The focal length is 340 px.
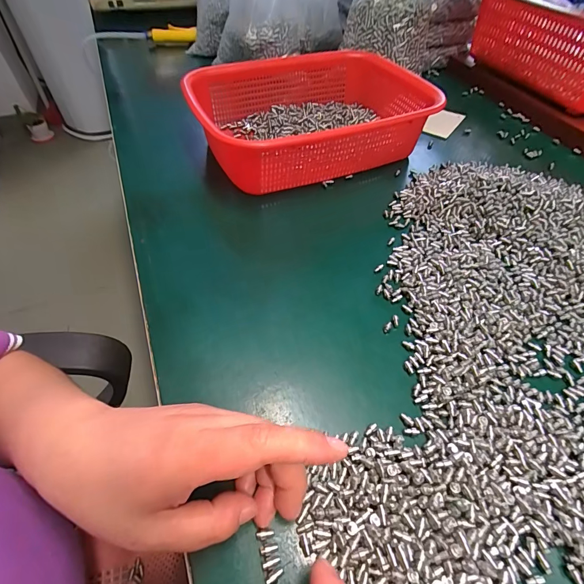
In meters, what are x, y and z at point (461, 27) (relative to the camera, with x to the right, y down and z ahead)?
(0.301, -0.470, 0.607)

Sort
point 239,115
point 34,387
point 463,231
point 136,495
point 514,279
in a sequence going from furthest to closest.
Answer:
point 239,115 → point 463,231 → point 514,279 → point 34,387 → point 136,495

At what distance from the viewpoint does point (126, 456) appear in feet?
0.524

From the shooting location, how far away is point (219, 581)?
0.590 feet

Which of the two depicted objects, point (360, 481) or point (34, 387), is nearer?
point (360, 481)

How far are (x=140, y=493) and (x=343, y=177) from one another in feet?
1.234

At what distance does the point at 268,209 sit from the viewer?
389 millimetres

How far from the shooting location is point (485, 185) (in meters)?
0.370

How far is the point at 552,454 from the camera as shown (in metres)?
0.217

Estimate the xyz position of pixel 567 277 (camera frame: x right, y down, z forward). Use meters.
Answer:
(0.251, -0.013, 0.312)

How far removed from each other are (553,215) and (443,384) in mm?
235

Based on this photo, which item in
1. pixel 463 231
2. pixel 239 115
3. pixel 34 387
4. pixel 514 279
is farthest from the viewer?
pixel 239 115

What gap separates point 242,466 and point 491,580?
0.147m

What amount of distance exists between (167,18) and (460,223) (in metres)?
0.924

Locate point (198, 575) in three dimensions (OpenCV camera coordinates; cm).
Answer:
(-5.0, 15.1, 18.2)

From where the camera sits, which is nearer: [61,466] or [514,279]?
[61,466]

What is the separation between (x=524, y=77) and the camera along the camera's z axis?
52.0 cm

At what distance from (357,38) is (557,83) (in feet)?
0.982

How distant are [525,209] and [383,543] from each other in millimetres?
340

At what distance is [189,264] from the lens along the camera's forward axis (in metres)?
0.330

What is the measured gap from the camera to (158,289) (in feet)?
1.010

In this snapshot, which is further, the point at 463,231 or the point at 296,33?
the point at 296,33

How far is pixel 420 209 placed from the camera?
37.8cm
